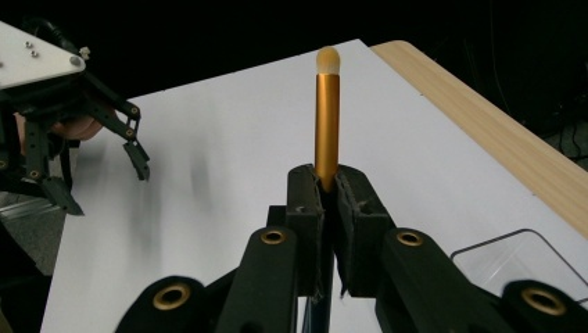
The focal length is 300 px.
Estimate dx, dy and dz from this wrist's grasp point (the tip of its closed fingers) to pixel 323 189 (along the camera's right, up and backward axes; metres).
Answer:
(0.001, -0.001, 0.016)

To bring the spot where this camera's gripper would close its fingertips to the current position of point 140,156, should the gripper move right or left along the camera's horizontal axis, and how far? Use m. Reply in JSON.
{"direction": "left", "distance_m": 0.152}

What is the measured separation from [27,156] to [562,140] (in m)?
1.699

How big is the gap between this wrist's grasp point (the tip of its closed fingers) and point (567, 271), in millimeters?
171

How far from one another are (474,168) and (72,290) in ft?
1.484

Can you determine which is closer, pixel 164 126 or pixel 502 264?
pixel 502 264

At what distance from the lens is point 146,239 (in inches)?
13.06

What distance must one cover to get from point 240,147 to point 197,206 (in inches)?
3.97

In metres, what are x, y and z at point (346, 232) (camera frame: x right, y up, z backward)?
(0.014, -0.018, -0.080)

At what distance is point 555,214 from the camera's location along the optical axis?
303mm

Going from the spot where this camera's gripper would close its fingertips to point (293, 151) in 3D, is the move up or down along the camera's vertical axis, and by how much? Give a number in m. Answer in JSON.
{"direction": "up", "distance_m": 0.026}

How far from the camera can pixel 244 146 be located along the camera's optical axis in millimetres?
414

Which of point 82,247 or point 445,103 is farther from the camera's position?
point 445,103

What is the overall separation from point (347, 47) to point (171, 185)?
0.394 m

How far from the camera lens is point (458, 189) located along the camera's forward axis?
13.02 inches

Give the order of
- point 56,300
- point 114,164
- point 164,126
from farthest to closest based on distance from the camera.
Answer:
1. point 164,126
2. point 114,164
3. point 56,300

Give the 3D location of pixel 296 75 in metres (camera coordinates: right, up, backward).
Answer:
(0.004, 0.155, -0.516)

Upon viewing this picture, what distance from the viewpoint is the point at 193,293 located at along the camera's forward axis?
0.058 metres

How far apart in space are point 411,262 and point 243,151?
14.12 inches

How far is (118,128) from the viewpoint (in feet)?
0.922

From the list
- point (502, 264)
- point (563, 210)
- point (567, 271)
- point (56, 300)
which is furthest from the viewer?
point (563, 210)

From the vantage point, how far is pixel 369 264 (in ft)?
0.247

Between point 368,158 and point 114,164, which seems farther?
point 114,164

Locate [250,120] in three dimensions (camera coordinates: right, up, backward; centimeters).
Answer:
(-6.4, 6.9, -44.9)

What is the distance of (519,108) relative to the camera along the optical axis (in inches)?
49.66

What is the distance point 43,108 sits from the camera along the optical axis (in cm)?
25.3

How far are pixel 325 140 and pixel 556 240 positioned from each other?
0.318 metres
